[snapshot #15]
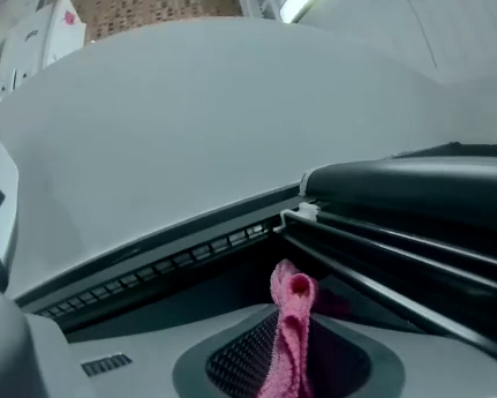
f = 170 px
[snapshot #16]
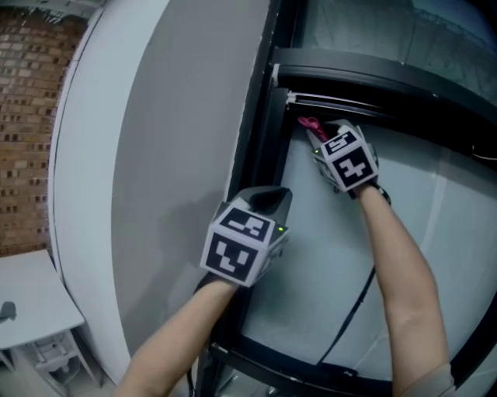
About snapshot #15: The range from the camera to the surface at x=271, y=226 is 140mm.
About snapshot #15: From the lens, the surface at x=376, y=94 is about 303mm away.
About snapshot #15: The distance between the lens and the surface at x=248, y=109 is 239mm.
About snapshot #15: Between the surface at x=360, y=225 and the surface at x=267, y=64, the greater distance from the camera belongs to the surface at x=267, y=64.
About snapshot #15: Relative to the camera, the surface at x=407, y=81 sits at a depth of 342mm.
